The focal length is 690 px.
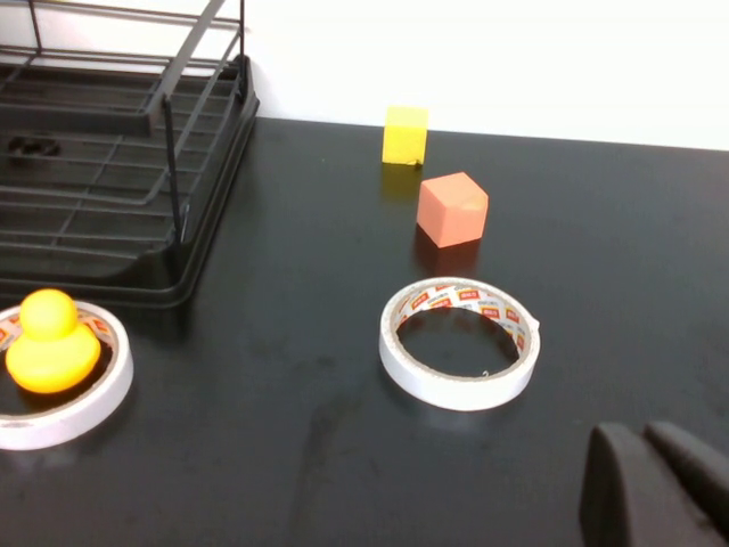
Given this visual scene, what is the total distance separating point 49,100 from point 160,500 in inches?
15.98

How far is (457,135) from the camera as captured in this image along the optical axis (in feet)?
2.067

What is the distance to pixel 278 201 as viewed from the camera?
53.1cm

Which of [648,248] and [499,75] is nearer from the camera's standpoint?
[648,248]

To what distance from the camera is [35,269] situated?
1.404ft

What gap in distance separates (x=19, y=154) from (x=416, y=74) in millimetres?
337

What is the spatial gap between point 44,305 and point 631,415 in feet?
1.068

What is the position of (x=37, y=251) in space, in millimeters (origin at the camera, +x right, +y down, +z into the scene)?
(-204, -23, 437)

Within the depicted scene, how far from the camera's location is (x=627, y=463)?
100 mm

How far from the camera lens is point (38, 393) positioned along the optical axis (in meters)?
0.372

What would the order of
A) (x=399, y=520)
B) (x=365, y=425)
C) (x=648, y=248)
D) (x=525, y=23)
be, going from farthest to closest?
1. (x=525, y=23)
2. (x=648, y=248)
3. (x=365, y=425)
4. (x=399, y=520)

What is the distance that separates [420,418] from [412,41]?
1.208 ft

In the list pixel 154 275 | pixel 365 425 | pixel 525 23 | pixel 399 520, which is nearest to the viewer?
pixel 399 520

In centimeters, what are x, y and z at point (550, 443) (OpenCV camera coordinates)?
(10.1, 8.3, 37.2)

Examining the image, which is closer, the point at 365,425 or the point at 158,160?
the point at 365,425

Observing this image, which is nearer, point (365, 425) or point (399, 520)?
point (399, 520)

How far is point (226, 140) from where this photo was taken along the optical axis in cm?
54.8

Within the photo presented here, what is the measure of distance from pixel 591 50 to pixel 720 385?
0.328 m

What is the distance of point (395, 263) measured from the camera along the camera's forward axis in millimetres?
483

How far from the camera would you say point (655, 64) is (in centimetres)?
61.4

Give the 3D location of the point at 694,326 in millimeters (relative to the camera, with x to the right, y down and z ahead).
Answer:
(216, 25, 454)

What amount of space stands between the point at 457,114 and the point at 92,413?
0.432 m

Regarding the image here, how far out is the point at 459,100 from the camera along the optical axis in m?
0.639
